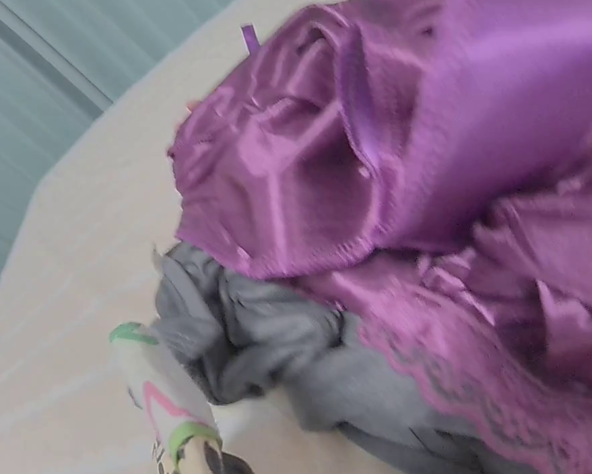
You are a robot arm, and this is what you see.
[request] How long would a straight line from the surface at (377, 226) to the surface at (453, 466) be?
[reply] 77 mm
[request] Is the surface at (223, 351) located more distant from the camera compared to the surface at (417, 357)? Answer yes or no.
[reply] yes
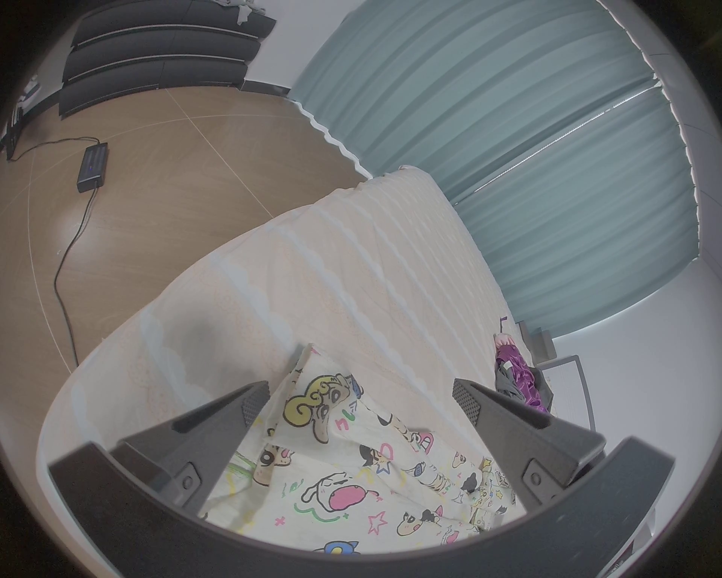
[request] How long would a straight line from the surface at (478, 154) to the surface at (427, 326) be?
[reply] 1371 mm
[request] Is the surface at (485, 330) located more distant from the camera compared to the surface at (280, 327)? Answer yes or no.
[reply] yes
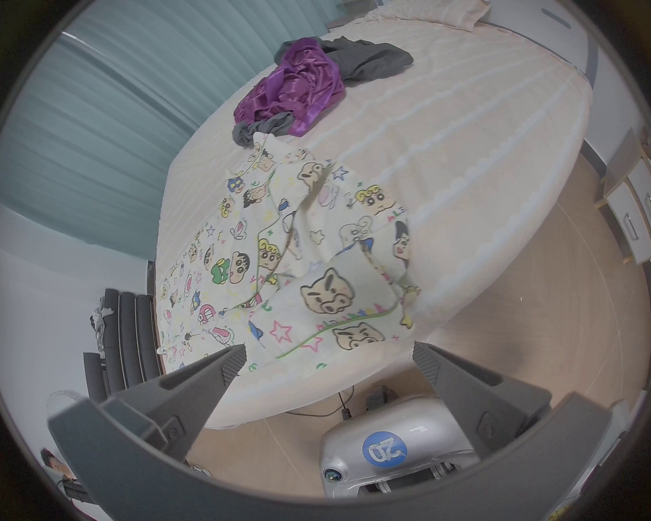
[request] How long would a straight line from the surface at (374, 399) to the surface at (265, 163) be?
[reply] 679 mm
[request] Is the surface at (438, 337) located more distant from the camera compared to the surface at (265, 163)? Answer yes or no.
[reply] yes
